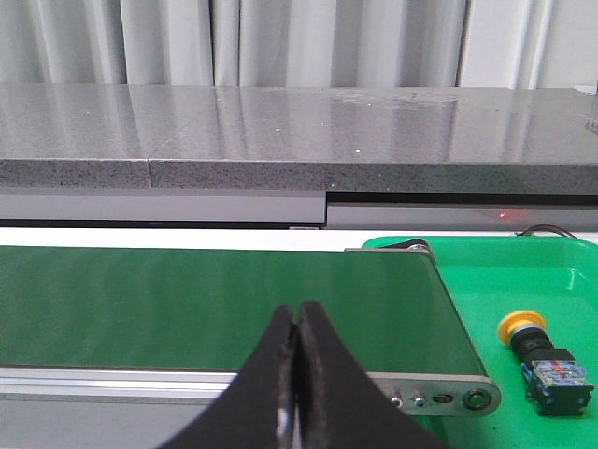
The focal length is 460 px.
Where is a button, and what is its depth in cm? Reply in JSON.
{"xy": [541, 354], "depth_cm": 34.5}
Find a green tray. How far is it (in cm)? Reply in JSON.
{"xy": [522, 271], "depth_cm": 50.7}
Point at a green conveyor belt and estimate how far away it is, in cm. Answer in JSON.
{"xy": [215, 305], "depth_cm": 33.6}
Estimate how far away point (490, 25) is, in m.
1.04
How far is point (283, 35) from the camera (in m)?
1.08
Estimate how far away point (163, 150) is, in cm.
60.4
